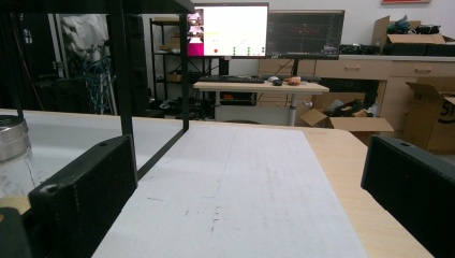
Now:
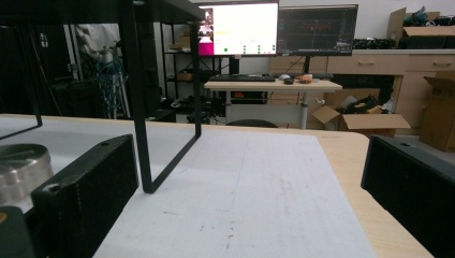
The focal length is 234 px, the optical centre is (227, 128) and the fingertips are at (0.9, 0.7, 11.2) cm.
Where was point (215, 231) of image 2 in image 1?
[200, 215]
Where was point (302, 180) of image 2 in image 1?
[288, 169]
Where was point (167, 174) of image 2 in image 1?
[153, 164]
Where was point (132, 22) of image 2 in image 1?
[119, 11]
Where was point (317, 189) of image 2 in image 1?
[302, 178]
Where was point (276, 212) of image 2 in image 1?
[261, 198]
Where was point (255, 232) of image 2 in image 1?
[241, 216]
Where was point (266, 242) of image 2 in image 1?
[251, 225]
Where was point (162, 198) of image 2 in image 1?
[147, 185]
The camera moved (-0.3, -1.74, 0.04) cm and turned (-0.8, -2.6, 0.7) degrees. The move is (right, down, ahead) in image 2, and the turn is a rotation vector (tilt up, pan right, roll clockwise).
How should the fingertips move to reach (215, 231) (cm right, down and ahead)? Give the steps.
Same point in image 1: (200, 215)
Lens distortion: small
Without the rotation = (200, 215) rotated by (0.8, 2.6, -0.7) degrees = (212, 211)
Parallax in y = 211 - 231 = -20 px
Pixels from centre = 211 - 128 = 83 px
Depth = (focal length · move down - pixels from centre · move ahead) / parallax = (234 · (-1.74) - 83 · 0.04) / (-20) = (-407.16 - 3.32) / (-20) = -410.48 / (-20) = 20.5 cm
Right of the camera = (x - centre x) · depth / focal length = (215 - 227) · 20.5 / 234 = -1.1 cm
Down from the camera = (y - centre y) · depth / focal length = (231 - 128) · 20.5 / 234 = 9.0 cm
From the fingertips = (right, down, depth) - fingertips = (-1.1, 9.0, 20.5) - (0.9, 0.7, 11.2) = (-2.0, 8.3, 9.3) cm
Between the fingers? no
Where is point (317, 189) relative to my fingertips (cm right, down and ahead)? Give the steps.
Same point in image 1: (302, 178)
Lens distortion: small
Without the rotation = (302, 178) rotated by (0.8, 2.6, -0.7) degrees = (314, 174)
Parallax in y = 174 - 189 = -15 px
Pixels from centre = 174 - 128 = 46 px
Depth = (focal length · move down - pixels from centre · move ahead) / parallax = (234 · (-1.74) - 46 · 0.04) / (-15) = (-407.16 - 1.84) / (-15) = -409 / (-15) = 27.3 cm
Right of the camera = (x - centre x) · depth / focal length = (317 - 227) · 27.3 / 234 = 10.5 cm
Down from the camera = (y - centre y) · depth / focal length = (189 - 128) · 27.3 / 234 = 7.1 cm
From the fingertips = (right, down, depth) - fingertips = (10.5, 7.1, 27.3) - (0.9, 0.7, 11.2) = (9.6, 6.4, 16.1) cm
Between the fingers? no
